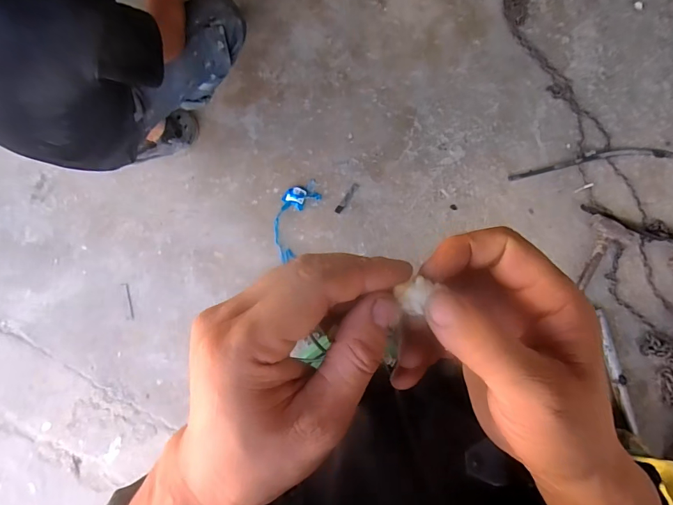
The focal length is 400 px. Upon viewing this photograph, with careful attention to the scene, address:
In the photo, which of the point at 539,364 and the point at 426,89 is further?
the point at 426,89

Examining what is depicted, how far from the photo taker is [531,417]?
160mm

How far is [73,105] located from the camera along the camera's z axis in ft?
2.698

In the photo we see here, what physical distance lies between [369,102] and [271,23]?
43.5 cm

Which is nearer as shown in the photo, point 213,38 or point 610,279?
point 213,38

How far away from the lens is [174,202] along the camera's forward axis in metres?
1.371

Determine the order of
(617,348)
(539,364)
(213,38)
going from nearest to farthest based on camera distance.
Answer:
(539,364) < (213,38) < (617,348)

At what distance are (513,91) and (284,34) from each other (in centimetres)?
80.7

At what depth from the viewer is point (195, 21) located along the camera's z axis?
38.91 inches

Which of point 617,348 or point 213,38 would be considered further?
point 617,348

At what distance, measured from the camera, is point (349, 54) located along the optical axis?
1372mm

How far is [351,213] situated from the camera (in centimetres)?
136.4

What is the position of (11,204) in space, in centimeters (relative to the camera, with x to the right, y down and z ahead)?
(-105.5, -15.8, 139.6)

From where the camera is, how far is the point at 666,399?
49.97 inches

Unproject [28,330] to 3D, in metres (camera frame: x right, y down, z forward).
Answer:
(-0.977, 0.248, 1.360)

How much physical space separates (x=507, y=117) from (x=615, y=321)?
78.4cm

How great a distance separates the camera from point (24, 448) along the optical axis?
1.318 metres

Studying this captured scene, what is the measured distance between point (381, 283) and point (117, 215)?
1388mm

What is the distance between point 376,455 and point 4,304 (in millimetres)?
1529

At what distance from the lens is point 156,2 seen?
937 mm

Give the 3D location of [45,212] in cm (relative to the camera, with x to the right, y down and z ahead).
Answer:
(-95.6, -13.2, 140.3)

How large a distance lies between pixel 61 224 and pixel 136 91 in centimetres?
64.1

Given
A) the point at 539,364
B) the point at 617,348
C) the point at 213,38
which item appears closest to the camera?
the point at 539,364
